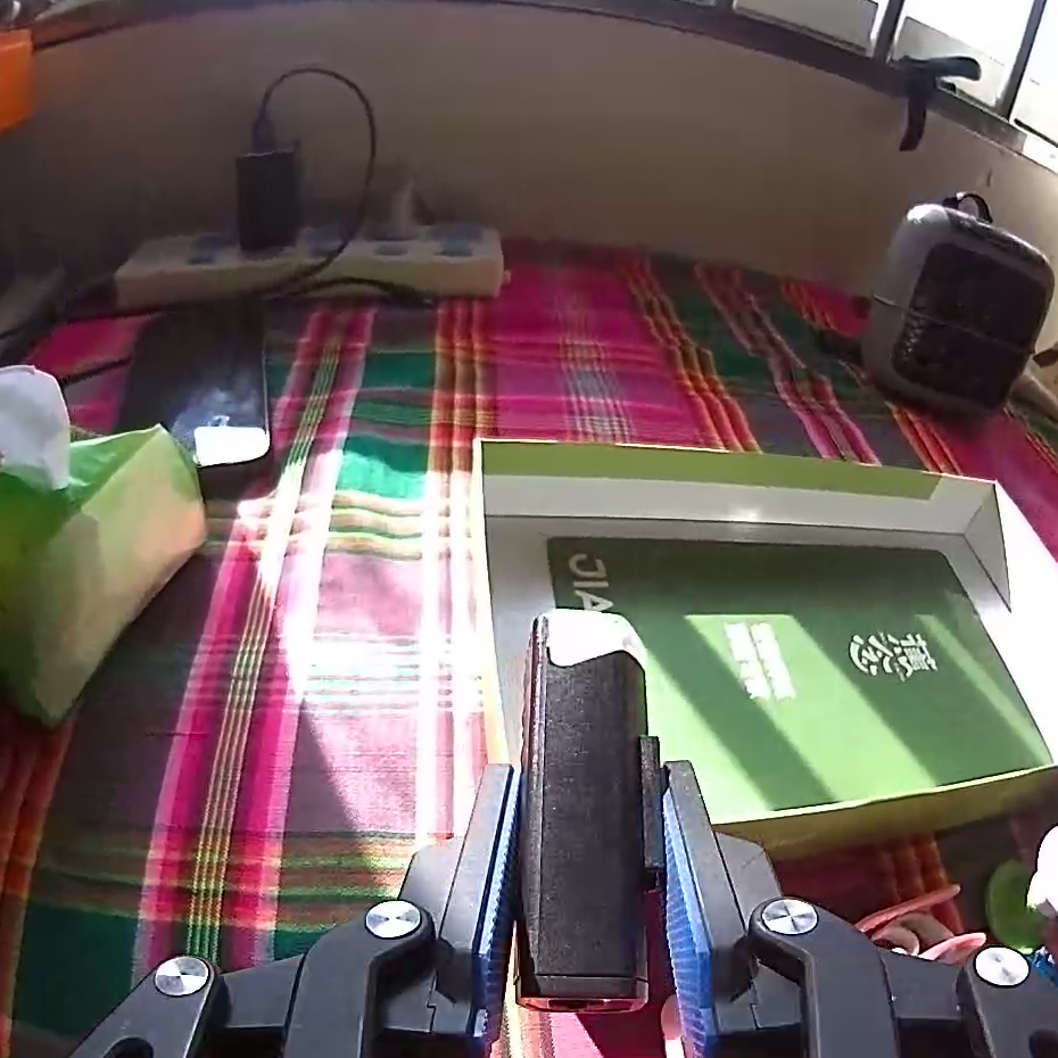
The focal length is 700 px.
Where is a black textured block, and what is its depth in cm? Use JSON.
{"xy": [585, 809], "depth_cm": 10.5}
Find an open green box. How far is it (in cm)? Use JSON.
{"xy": [812, 502], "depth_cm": 28.0}
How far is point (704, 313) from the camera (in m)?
0.45
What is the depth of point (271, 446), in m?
0.26
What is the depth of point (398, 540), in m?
0.25
